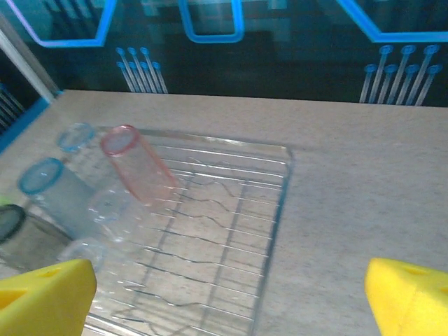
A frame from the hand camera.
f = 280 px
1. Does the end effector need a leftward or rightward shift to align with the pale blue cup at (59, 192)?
left
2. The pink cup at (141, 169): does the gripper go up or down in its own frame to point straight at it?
down
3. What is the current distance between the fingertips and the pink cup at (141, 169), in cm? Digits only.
36.8
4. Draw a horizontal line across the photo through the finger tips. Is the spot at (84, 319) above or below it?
below
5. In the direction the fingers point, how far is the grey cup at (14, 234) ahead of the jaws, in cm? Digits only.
20.3
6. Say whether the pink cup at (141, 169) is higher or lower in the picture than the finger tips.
higher
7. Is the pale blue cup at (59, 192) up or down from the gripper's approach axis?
down
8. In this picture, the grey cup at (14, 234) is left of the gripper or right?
left
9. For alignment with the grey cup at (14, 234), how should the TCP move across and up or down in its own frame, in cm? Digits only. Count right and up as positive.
[-27.0, -15.3]
